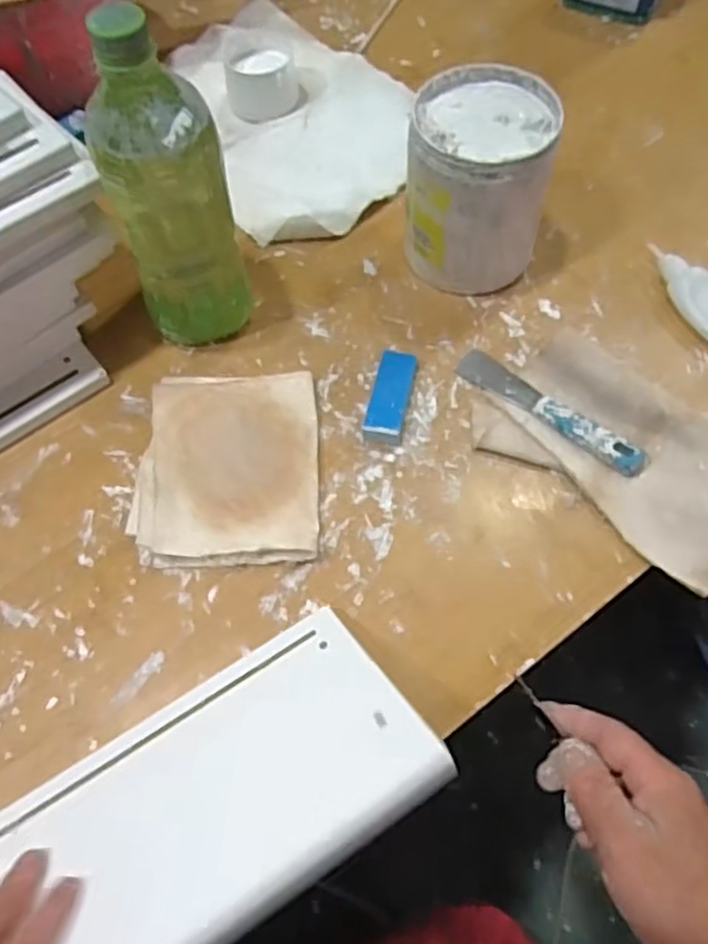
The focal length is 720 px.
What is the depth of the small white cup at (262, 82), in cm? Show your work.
Edge pixels: (261, 30), (261, 123)
Actual size ≈ 8.3 cm
Apparent size = 123 − 30 = 93 px
Distance = focal length × actual size / apparent size = 720 × 8.3 / 93 = 64.3 cm
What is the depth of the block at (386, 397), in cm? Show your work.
Edge pixels: (401, 352), (379, 440)
Actual size ≈ 6.2 cm
Apparent size = √((401 − 379)² + (440 − 352)²) = 91 px
Distance = focal length × actual size / apparent size = 720 × 6.2 / 91 = 49.1 cm
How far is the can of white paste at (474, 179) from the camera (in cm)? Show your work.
Edge pixels: (502, 64), (447, 292)
Actual size ≈ 17.0 cm
Apparent size = √((502 − 447)² + (292 − 64)²) = 235 px
Distance = focal length × actual size / apparent size = 720 × 17.0 / 235 = 52.1 cm
